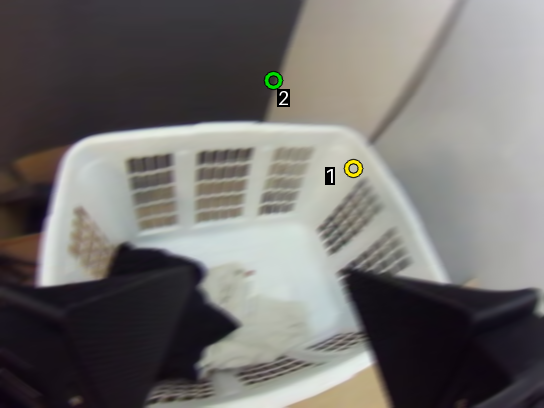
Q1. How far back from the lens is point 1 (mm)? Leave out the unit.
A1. 520

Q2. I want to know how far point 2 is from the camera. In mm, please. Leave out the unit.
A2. 1017

